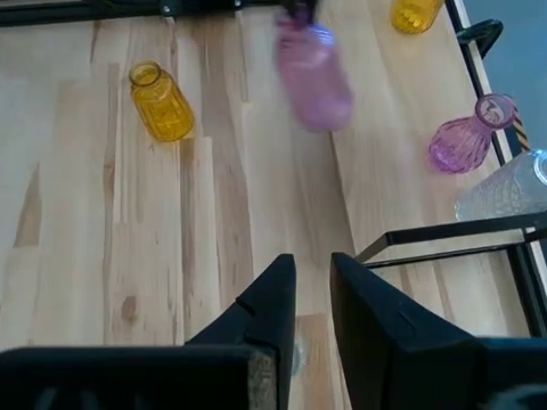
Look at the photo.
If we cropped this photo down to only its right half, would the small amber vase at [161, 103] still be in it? no
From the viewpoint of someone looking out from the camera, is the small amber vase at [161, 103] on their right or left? left
